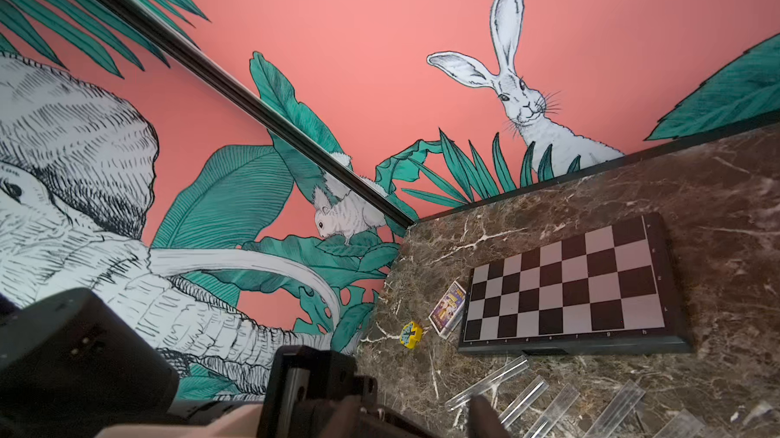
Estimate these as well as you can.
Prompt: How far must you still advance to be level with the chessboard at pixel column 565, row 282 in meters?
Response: 0.252 meters.

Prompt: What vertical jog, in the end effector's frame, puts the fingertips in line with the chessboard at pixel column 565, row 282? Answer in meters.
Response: Down by 0.127 meters.

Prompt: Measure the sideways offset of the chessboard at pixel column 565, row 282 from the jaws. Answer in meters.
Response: Right by 0.197 meters.

